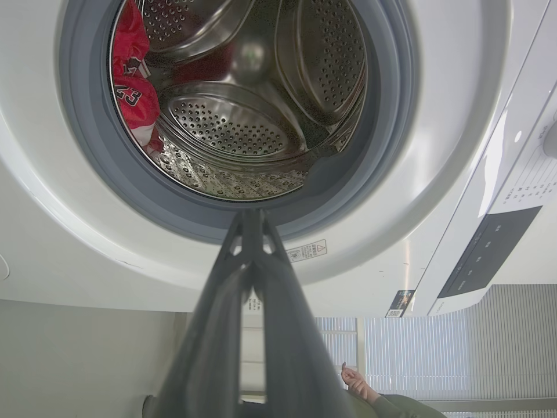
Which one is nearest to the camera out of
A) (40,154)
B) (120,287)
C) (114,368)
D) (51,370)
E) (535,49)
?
(535,49)

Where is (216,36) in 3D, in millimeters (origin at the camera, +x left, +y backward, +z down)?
(129, -574, -359)

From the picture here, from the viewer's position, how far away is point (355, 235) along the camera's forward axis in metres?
0.378

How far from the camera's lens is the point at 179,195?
39.8 cm

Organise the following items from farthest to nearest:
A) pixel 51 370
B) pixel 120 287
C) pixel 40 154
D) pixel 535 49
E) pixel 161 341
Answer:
pixel 161 341
pixel 51 370
pixel 120 287
pixel 40 154
pixel 535 49

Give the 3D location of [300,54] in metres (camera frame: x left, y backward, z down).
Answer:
(-0.045, -0.582, -0.318)

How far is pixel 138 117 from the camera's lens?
420 millimetres

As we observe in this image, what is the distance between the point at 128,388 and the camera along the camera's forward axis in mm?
1019

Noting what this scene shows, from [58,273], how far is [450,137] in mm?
532

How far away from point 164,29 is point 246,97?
220 mm

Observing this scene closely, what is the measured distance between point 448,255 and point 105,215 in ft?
1.467

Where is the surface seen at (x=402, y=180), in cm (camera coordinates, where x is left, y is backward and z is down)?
(-13.8, -33.2, -3.2)

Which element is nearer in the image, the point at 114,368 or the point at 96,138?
the point at 96,138

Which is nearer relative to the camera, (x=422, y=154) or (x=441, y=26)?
(x=441, y=26)

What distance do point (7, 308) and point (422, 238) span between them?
0.755 metres

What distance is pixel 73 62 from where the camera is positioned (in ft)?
0.822

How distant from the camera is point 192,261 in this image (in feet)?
1.331

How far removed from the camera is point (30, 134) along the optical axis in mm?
290

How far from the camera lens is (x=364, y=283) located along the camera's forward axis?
0.409 meters

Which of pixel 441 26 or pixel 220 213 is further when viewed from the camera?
pixel 220 213

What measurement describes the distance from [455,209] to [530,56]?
0.161 m

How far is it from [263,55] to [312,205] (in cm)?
40.3

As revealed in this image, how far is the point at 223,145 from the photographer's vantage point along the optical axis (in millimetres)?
728
